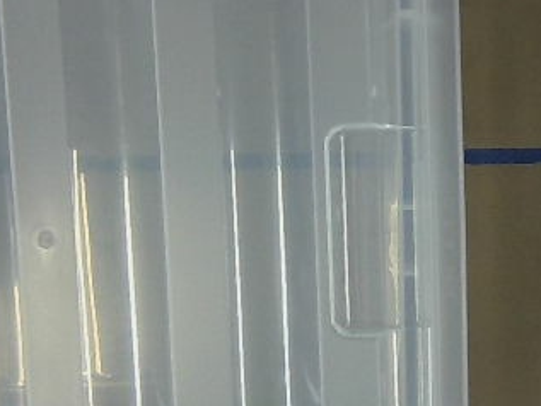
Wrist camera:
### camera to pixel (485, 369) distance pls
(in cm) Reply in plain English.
From the viewpoint of this photo, pixel (485, 369) is 49.7cm away.

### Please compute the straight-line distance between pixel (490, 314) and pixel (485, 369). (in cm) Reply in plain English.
Taking depth into account, pixel (490, 314) and pixel (485, 369) are 3.6cm apart.

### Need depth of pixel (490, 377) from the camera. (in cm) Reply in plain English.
In this image, the depth of pixel (490, 377) is roughly 49.8cm.

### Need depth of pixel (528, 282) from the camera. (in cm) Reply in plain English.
The z-distance from the camera to pixel (528, 282) is 48.8cm.

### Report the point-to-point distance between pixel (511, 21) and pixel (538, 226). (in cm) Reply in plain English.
The direct distance between pixel (511, 21) and pixel (538, 226) works out to 12.8cm.

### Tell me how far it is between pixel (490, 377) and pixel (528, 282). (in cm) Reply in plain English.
Pixel (528, 282) lies at a distance from pixel (490, 377) of about 6.6cm.

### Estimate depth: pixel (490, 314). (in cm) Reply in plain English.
Seen from the camera, pixel (490, 314) lies at a depth of 49.3cm.

